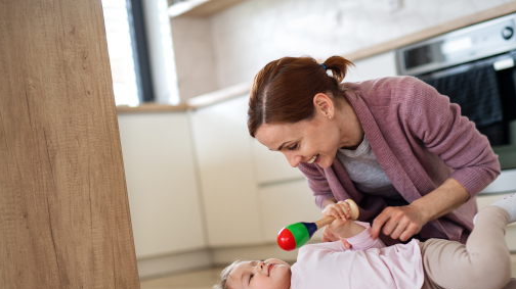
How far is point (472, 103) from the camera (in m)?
2.188
